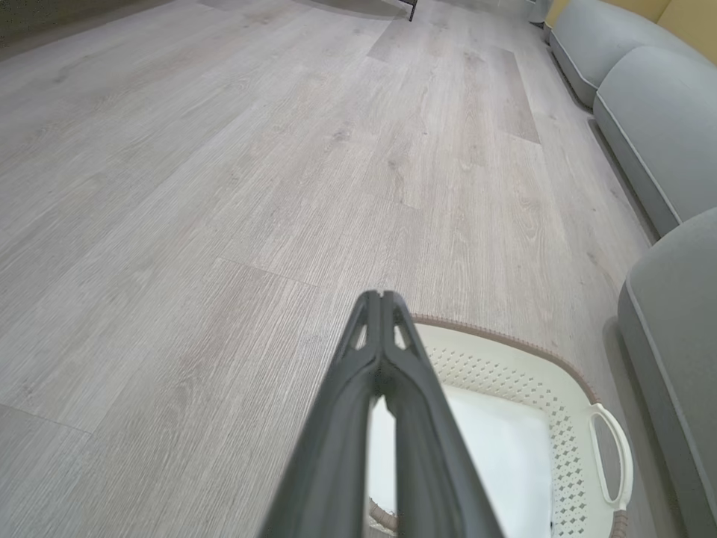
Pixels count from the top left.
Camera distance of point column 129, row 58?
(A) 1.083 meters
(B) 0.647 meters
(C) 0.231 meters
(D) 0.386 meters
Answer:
(A)
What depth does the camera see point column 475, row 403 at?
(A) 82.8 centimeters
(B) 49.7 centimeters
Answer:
(B)
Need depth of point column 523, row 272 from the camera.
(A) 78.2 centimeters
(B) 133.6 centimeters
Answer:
(A)
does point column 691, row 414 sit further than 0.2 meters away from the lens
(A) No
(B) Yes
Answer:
(B)
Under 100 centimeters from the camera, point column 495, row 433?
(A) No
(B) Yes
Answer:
(B)
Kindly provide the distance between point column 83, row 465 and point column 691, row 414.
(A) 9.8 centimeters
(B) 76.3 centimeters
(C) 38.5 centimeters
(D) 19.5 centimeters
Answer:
(B)
